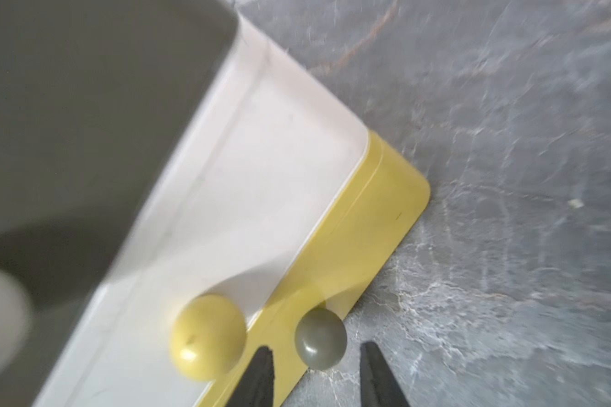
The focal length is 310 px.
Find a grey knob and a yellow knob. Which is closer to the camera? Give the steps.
Grey knob: pixel (321, 339), depth ~ 15.5 cm
Yellow knob: pixel (208, 338), depth ~ 10.7 cm
Depths: 10.7 < 15.5
Closer: yellow knob
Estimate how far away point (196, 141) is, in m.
0.082
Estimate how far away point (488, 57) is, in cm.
19.1
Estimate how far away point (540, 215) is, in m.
0.150
